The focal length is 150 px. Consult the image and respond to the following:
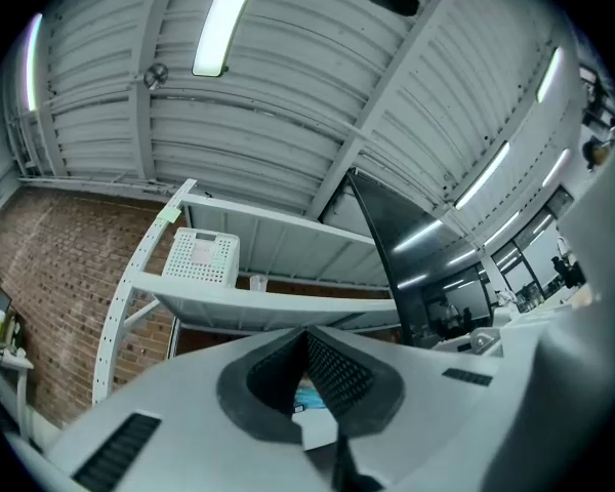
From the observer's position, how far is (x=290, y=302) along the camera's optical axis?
1.574ft

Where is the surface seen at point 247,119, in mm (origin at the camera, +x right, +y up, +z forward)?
(-531, 1151, 1116)

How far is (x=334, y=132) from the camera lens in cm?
129.2

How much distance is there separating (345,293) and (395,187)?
150.4cm

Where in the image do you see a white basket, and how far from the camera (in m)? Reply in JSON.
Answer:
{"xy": [204, 258], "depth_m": 0.459}

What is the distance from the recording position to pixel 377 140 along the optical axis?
53.93 inches

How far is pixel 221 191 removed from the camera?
5.332ft

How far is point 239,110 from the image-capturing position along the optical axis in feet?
3.405

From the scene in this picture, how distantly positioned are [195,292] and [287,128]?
1509 mm

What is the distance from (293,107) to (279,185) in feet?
2.678

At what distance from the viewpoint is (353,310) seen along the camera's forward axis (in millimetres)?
555

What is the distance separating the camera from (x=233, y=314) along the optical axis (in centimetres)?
60.1

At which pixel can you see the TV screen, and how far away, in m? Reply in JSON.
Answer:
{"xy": [416, 262], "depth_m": 0.282}

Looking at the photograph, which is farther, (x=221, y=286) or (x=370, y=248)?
(x=370, y=248)

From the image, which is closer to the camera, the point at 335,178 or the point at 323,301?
the point at 323,301

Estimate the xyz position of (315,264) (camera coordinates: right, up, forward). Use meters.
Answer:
(0.057, -0.139, 1.123)

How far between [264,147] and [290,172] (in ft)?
1.247

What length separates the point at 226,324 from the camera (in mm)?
741

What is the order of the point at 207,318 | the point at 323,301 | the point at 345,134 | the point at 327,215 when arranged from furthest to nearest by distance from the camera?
the point at 327,215, the point at 345,134, the point at 207,318, the point at 323,301
